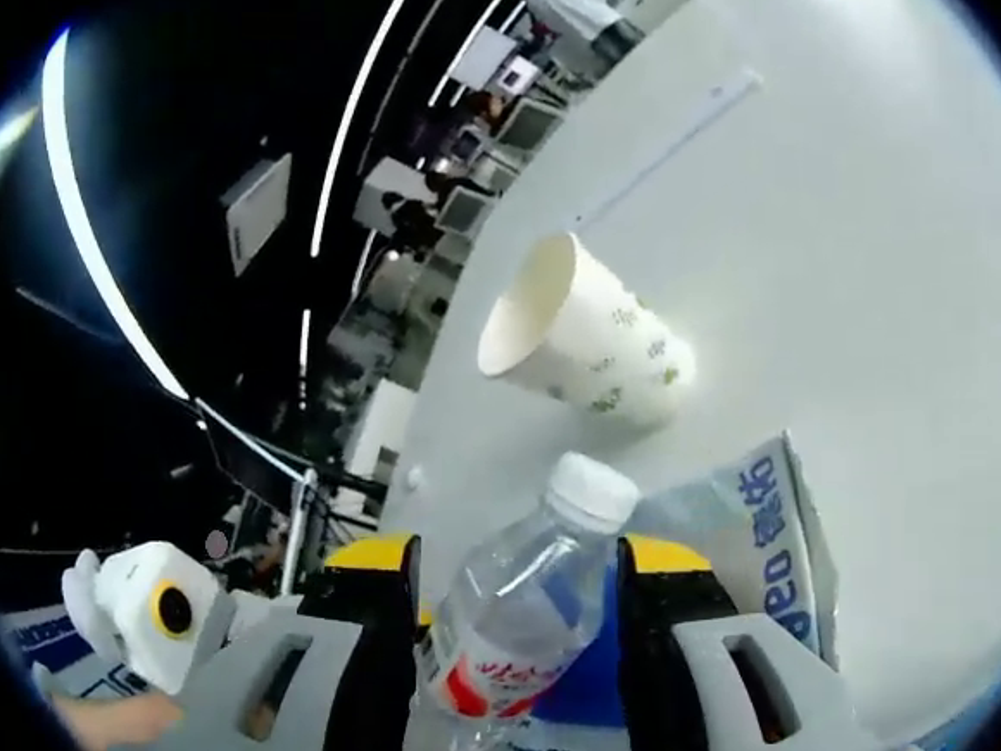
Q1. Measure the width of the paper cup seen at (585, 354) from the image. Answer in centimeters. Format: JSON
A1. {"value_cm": 5.0}

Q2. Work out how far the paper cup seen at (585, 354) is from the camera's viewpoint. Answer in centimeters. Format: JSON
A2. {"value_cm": 12.2}

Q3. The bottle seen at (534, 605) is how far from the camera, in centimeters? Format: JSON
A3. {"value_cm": 10.4}

